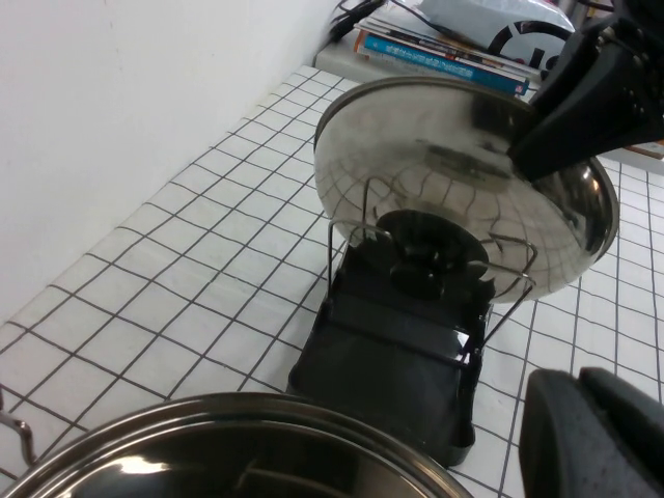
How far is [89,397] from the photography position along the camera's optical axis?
45.0cm

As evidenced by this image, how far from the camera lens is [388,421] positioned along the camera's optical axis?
1.509 feet

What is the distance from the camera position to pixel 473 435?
46.8 cm

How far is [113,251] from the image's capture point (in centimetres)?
58.0

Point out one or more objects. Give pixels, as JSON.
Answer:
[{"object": "pot lid", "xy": [458, 176]}]

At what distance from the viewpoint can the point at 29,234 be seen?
1.594ft

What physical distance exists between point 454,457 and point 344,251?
0.229 meters

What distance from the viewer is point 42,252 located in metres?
0.508

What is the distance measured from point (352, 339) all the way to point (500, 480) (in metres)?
0.158

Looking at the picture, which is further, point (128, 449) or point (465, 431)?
point (465, 431)

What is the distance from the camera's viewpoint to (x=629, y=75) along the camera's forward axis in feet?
0.984

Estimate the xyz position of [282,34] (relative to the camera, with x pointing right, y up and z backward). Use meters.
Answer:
(-0.069, 0.294, -0.846)

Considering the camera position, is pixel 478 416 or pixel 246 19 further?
pixel 246 19

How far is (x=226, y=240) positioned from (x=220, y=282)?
67 millimetres

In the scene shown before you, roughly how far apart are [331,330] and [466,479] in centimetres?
16.0

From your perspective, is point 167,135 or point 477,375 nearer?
point 477,375

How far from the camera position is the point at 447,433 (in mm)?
462

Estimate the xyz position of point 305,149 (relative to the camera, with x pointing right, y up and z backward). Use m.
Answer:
(-0.037, 0.132, -0.807)
